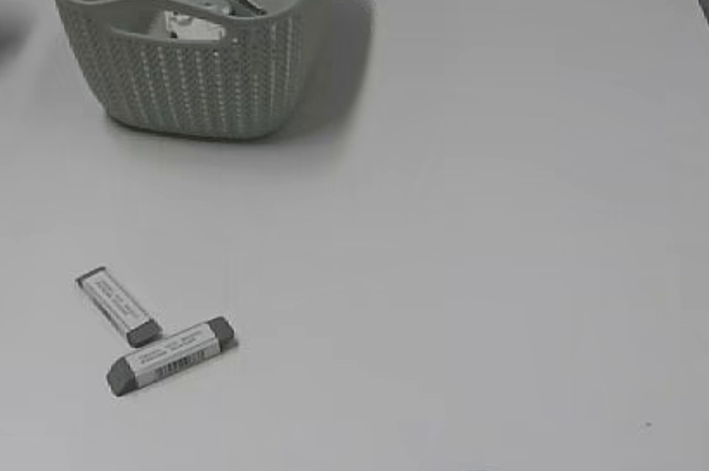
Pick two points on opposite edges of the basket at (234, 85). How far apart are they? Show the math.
Physical size: about 13.8 cm
Edge pixels: (77, 58), (314, 58)
Size in the image = 314 - 77 = 237 px
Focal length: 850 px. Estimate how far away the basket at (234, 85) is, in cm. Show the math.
Depth = focal length * physical size / size in the image = 850 * 13.8 / 237 = 49.5 cm
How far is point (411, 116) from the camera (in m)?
0.552
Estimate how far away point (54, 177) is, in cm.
50.5
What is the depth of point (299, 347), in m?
0.431
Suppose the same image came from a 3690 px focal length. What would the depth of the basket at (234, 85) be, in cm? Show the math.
Depth = focal length * physical size / size in the image = 3690 * 13.8 / 237 = 214.9 cm
